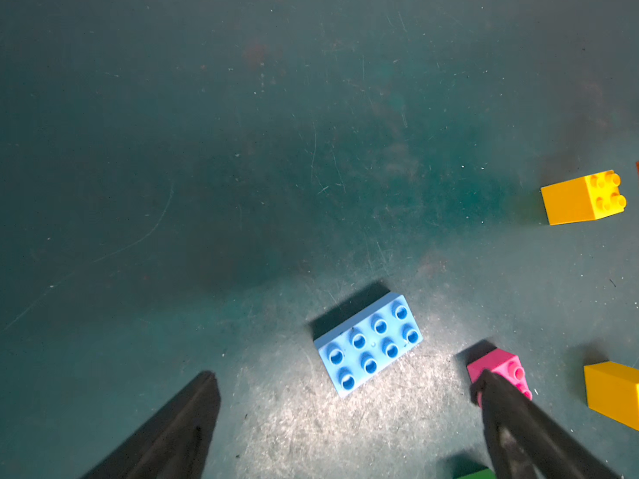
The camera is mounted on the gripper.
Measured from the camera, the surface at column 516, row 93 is 23.1 cm away.
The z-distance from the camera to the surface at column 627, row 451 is 22.8 cm.
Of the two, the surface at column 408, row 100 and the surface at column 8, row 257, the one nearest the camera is the surface at column 8, row 257.
